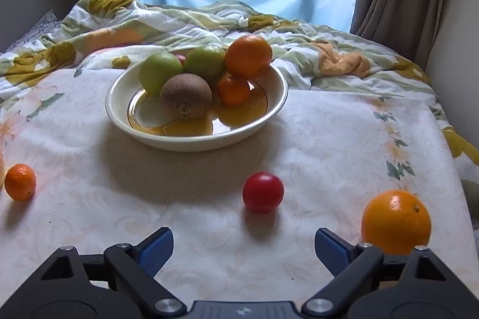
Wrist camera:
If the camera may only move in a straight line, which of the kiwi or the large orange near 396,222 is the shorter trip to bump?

the large orange

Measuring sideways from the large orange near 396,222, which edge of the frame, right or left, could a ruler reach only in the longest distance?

left

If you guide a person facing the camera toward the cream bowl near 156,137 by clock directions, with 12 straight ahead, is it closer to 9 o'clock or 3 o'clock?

3 o'clock

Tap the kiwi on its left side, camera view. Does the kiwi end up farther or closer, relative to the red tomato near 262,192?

closer

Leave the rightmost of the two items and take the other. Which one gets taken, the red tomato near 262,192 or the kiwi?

the kiwi

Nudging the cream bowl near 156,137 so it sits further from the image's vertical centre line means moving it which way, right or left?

left

